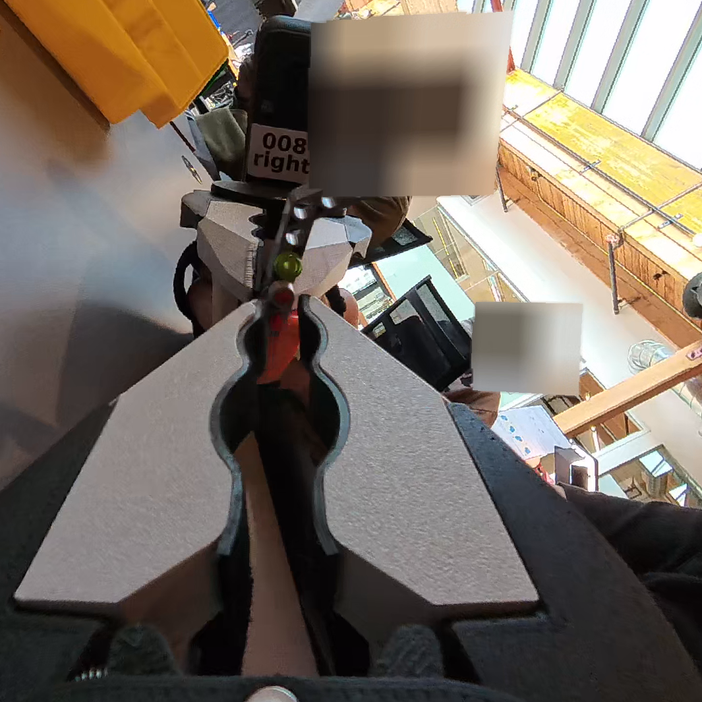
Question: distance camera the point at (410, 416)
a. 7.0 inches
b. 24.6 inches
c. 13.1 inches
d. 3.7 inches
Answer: d.

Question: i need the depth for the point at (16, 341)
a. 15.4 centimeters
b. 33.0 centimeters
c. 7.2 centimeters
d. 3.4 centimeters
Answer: a.

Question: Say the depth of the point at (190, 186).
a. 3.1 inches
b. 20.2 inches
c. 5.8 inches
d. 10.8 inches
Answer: b.

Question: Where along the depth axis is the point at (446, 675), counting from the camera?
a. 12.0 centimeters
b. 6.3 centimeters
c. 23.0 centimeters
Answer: b.

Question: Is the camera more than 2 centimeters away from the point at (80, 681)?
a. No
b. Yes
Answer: b.

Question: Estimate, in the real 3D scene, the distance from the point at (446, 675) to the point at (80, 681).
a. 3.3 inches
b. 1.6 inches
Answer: b.

